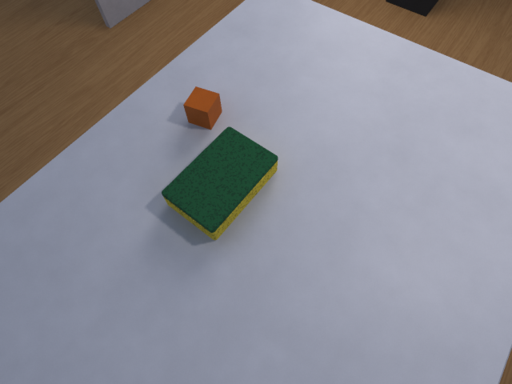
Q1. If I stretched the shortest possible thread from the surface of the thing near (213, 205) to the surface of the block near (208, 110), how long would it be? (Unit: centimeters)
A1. 3 cm

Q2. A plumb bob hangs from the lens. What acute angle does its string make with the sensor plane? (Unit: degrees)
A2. 62 deg

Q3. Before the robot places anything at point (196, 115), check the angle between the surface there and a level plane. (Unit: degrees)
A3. 90 deg

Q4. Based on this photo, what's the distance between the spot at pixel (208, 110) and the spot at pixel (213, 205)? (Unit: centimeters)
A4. 13 cm

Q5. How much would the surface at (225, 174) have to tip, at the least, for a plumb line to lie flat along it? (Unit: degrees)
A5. 90 deg

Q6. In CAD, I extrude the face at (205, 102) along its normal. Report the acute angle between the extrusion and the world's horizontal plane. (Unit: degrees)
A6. 90 deg

